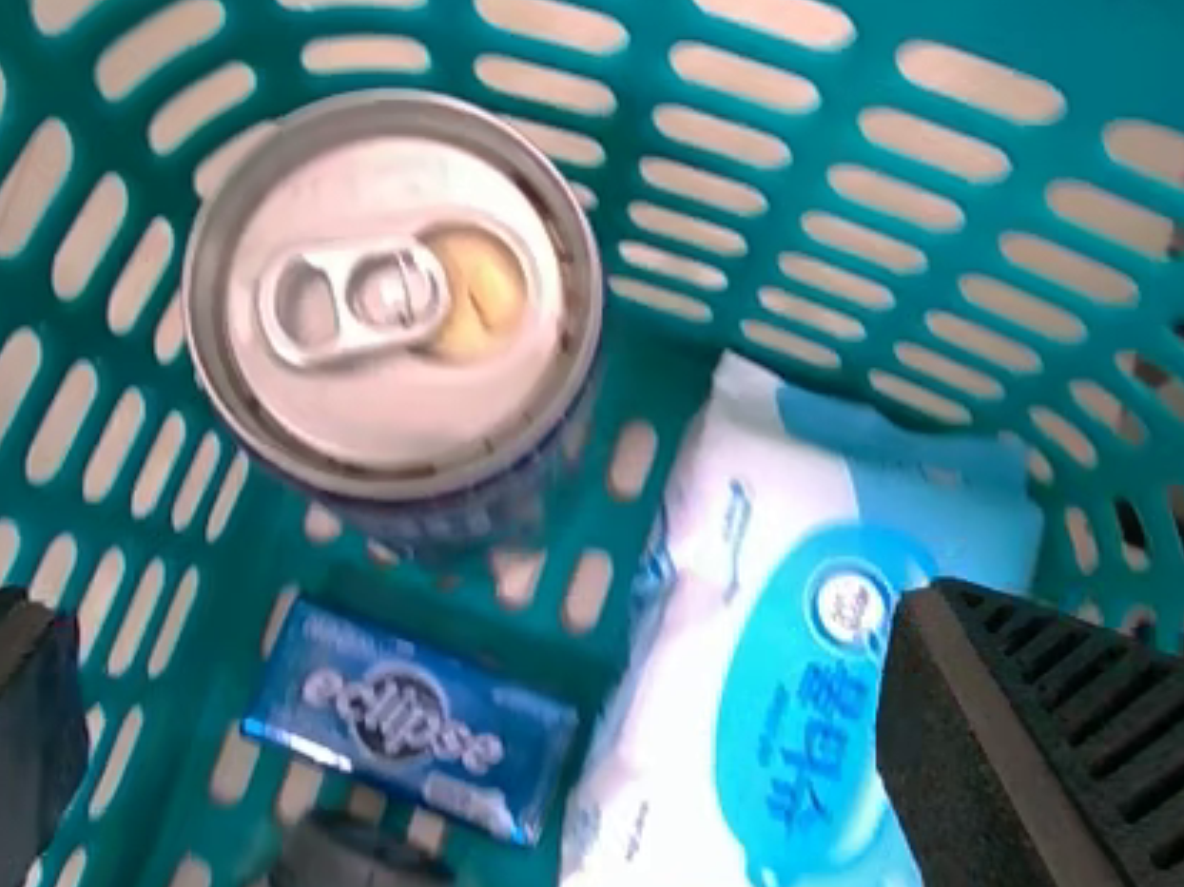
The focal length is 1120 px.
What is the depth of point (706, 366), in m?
0.289
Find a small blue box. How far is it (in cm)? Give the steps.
Pixel: (395, 714)
Edge pixels: (269, 664), (558, 780)
Span in pixels = sqrt((558 - 269)^2 + (780 - 664)^2) = 311 px
Physical span ≈ 7.5 cm
Distance = focal length * physical span / span in pixels = 1120 * 7.5 / 311 = 27.0 cm
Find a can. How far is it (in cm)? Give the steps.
Pixel: (395, 263)
Edge pixels: (214, 194), (583, 416)
Span in pixels = sqrt((583 - 214)^2 + (416 - 194)^2) = 431 px
Physical span ≈ 5.7 cm
Distance = focal length * physical span / span in pixels = 1120 * 5.7 / 431 = 14.8 cm
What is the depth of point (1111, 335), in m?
0.214
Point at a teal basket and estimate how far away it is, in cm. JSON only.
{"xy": [883, 109], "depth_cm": 18.5}
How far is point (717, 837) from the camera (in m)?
0.241
